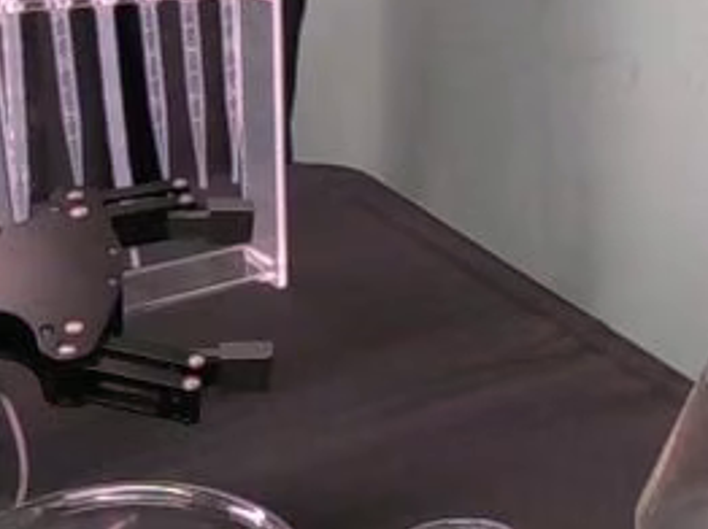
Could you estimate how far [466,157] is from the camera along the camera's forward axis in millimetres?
1247

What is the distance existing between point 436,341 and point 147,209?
220 millimetres

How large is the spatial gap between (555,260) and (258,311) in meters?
0.56

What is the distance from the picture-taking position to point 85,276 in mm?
384

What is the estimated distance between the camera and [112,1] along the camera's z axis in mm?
550

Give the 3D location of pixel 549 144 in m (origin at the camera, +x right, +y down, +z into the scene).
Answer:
(0.202, -0.124, 1.083)

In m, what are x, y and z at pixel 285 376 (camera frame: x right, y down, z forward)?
(-0.035, 0.058, 0.557)

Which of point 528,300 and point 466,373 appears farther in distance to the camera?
point 528,300

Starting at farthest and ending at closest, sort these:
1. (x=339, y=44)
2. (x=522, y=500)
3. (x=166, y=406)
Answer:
(x=339, y=44), (x=522, y=500), (x=166, y=406)

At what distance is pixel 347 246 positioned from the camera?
2.323 ft

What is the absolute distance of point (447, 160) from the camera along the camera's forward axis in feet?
4.23

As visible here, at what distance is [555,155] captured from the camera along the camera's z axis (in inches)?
42.39

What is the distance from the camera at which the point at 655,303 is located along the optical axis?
3.215ft

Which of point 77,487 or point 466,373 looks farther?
point 466,373

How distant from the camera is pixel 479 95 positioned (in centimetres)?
118.8

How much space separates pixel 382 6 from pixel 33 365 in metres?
1.06

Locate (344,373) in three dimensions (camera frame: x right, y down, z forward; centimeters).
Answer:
(-0.4, 5.7, 55.9)

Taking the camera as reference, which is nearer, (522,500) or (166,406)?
(166,406)

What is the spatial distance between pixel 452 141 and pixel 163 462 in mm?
837

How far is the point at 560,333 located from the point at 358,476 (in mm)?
173

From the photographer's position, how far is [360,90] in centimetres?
146.9

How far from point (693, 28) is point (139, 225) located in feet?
1.96

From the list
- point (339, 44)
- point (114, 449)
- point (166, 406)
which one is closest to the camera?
point (166, 406)
